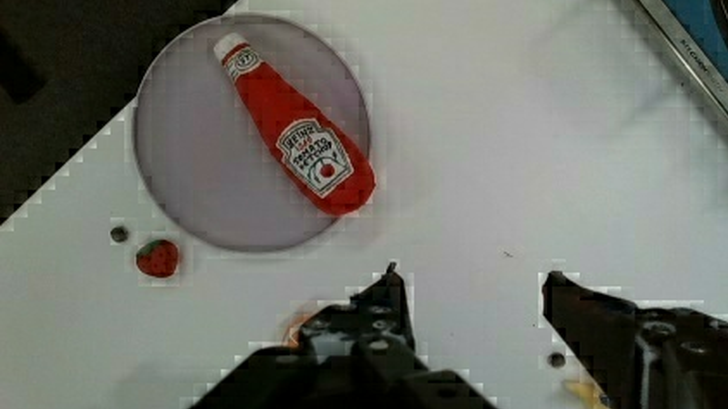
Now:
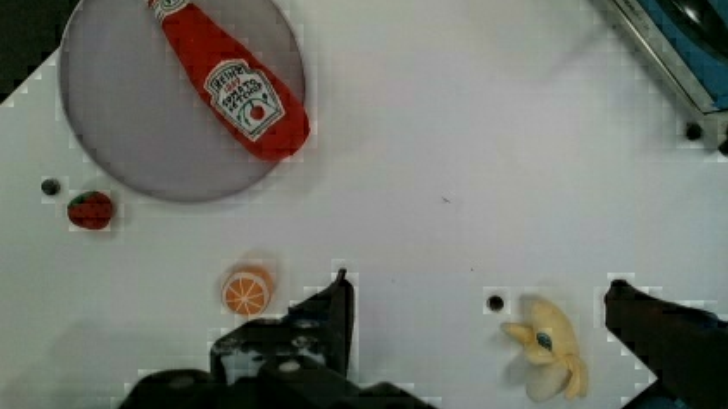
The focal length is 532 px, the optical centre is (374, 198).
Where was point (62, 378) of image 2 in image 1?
out of view
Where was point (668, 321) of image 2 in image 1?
on the gripper
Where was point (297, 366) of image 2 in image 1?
on the gripper
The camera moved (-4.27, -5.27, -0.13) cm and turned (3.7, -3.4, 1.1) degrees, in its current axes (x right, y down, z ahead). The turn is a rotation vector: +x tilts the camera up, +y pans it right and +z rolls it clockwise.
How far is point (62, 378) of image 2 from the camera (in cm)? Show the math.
In image 1: out of view, so can't triangulate
Depth ≈ 54.7 cm
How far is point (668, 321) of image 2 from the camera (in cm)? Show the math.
In image 1: it moves with the camera, so can't triangulate
Depth ≈ 13.7 cm
